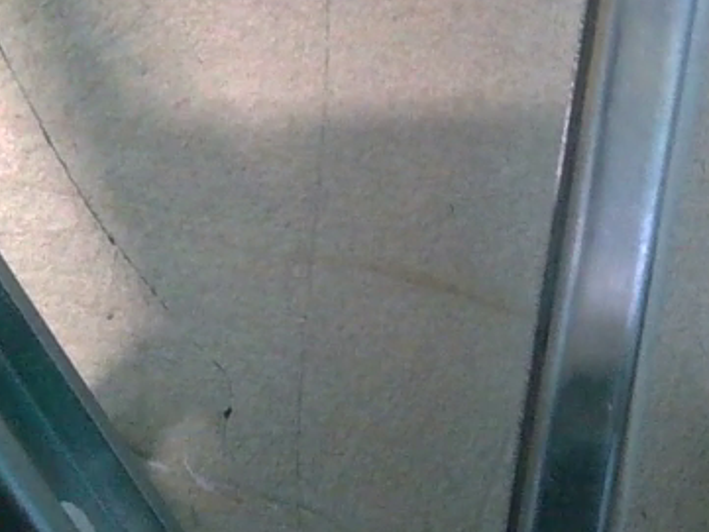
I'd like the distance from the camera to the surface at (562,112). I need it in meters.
0.096 meters
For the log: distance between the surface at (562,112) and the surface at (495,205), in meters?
0.015 meters
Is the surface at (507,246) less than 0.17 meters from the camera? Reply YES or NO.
YES
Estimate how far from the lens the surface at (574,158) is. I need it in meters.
0.096 meters
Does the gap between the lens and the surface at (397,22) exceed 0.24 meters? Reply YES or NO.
NO
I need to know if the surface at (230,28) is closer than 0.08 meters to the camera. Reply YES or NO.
NO
